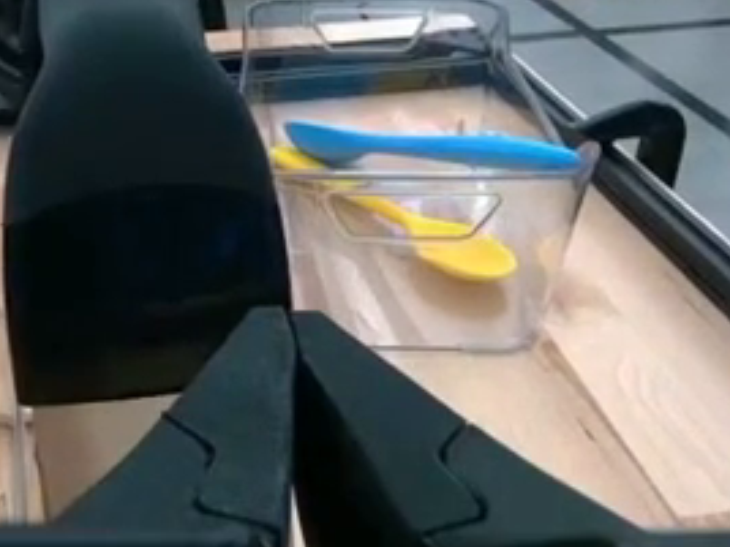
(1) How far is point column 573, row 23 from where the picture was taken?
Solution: 340.3 centimetres.
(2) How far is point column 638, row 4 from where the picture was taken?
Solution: 360.8 centimetres.
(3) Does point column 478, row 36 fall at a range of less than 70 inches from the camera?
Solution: Yes.
